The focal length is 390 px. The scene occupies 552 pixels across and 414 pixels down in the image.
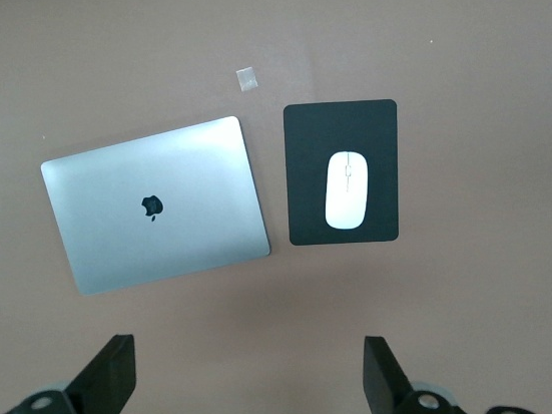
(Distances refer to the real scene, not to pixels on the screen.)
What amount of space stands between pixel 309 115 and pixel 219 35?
0.555ft

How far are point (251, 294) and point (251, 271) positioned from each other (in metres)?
0.037

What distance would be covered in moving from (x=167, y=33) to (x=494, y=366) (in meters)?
0.706

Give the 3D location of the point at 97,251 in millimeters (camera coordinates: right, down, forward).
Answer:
(-269, 67, 585)

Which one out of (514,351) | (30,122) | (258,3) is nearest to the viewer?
(258,3)

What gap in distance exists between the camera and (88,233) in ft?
1.902

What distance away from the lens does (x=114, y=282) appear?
0.594 m

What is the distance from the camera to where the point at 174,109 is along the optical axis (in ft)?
1.836

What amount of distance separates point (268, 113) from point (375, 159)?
0.168m

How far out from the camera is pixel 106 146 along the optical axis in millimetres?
562

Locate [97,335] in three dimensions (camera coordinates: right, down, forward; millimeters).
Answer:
(-285, 205, 620)

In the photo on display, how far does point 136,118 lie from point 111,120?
38 mm

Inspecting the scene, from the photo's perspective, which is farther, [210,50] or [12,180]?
[12,180]

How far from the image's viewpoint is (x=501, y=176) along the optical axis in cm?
56.4

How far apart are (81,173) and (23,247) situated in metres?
0.158

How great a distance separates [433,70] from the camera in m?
0.542

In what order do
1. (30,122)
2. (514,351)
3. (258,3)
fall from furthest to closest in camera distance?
(514,351) → (30,122) → (258,3)

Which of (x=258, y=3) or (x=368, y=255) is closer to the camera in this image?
(x=258, y=3)

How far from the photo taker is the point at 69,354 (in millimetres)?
627

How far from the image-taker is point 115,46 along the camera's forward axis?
54.7 centimetres

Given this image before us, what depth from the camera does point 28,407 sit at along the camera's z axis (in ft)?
0.341

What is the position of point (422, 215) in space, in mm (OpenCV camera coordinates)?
(217, 12, 576)

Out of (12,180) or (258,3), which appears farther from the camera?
(12,180)
